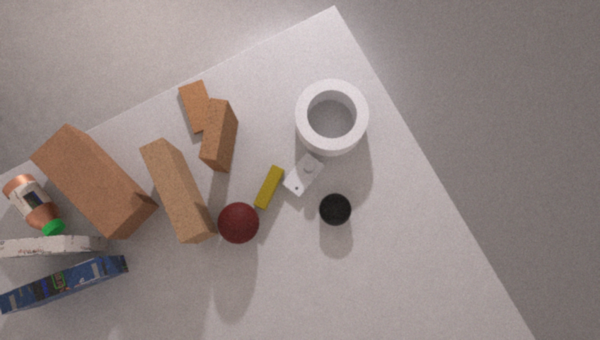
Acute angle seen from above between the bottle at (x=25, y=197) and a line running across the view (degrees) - 48 deg
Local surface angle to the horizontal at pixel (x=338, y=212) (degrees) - 0 deg
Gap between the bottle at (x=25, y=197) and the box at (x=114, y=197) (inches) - 1.2 in
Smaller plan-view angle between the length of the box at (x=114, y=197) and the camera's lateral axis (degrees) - 44 deg
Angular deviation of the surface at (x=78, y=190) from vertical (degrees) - 90 deg
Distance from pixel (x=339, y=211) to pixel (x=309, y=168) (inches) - 3.3 in
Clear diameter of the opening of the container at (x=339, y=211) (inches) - 1.9 in
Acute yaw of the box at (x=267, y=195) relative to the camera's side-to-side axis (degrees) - 65 deg
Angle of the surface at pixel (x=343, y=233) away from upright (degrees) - 90 deg
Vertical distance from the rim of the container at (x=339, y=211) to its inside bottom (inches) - 0.7 in
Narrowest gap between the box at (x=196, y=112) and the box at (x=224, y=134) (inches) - 0.2 in
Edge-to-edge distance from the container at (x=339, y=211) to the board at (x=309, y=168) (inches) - 1.2 in
